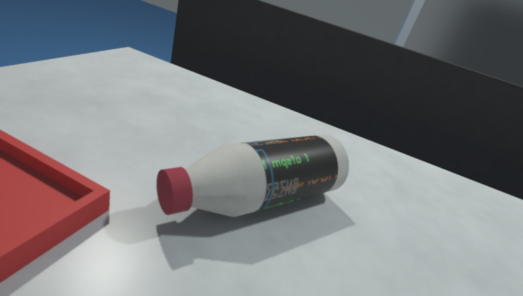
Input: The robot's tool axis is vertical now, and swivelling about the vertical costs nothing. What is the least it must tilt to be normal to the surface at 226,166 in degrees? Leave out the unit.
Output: 33
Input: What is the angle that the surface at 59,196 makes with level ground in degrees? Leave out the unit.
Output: 0
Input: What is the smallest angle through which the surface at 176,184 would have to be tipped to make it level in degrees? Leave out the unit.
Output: 35
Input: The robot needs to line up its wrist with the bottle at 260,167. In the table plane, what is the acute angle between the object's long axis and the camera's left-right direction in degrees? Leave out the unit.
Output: 35
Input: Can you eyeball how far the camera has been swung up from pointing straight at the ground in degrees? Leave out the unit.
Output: 62
